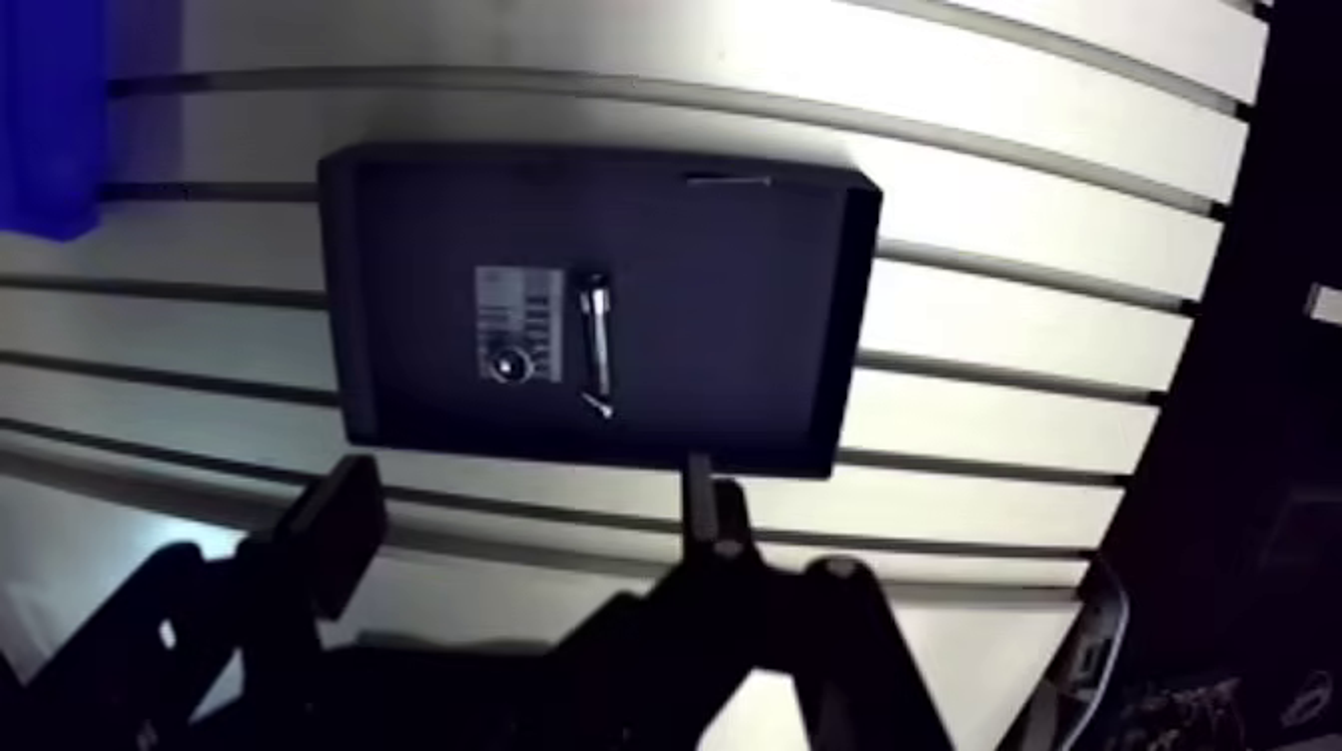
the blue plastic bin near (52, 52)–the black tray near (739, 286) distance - 313 mm
